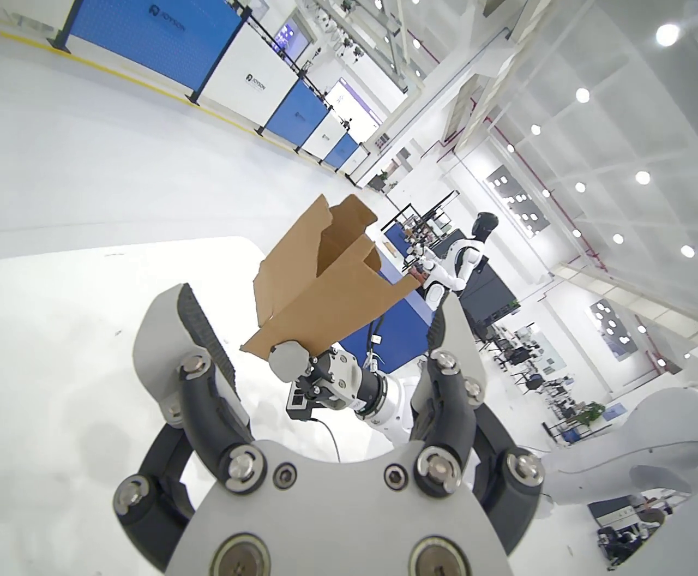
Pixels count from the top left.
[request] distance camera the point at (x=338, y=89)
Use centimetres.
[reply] 559.4 cm
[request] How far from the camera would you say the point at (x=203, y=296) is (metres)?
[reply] 0.488 m
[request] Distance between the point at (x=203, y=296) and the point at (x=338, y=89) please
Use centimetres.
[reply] 683.1 cm
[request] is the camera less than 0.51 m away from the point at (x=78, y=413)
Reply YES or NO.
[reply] YES
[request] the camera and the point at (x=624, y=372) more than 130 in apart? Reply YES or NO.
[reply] YES
